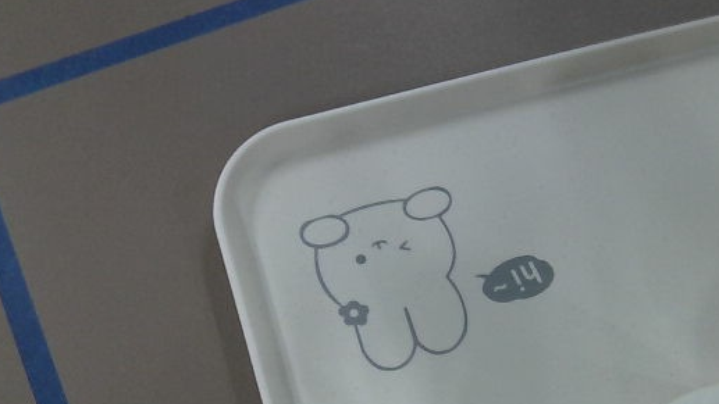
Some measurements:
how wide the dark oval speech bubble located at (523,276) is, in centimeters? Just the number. 1.6
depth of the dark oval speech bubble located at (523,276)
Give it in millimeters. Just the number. 245
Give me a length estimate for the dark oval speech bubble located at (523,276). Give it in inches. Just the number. 1.1
